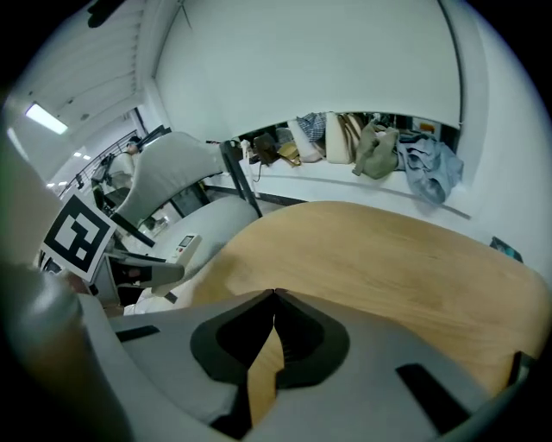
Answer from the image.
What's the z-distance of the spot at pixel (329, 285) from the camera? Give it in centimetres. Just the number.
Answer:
16
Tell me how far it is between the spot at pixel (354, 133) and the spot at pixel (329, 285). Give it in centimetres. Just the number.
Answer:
75
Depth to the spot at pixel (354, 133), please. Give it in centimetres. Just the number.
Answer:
54
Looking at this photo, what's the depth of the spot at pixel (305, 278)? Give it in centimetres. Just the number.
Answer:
17
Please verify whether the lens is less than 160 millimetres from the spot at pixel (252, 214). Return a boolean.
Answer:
False
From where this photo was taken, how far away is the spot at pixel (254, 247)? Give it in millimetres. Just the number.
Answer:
242
